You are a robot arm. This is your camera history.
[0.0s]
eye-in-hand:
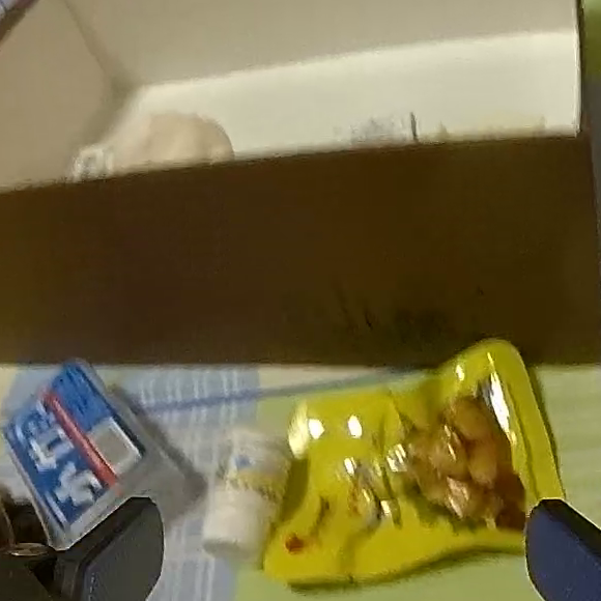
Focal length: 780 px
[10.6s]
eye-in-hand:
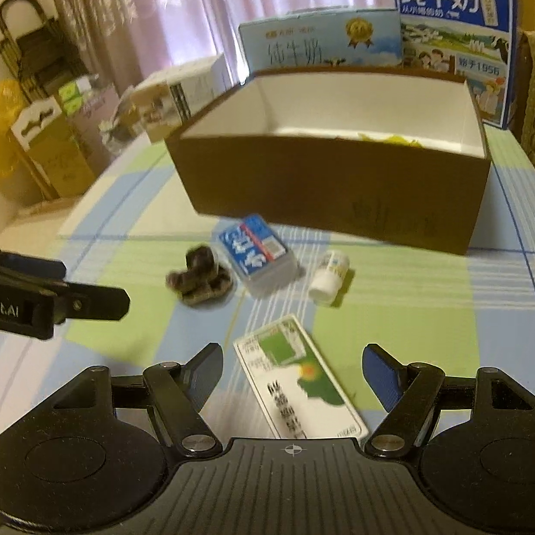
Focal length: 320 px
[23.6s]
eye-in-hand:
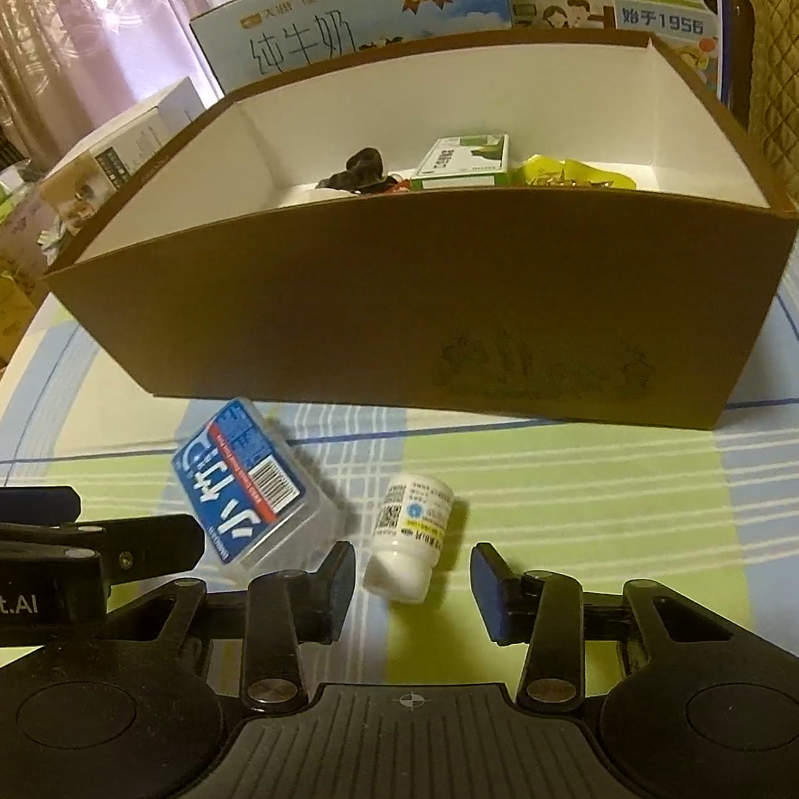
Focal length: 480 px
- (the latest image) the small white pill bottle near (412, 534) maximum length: 0.05 meters
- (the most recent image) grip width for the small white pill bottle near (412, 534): 0.03 meters
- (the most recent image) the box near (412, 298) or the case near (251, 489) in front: The box
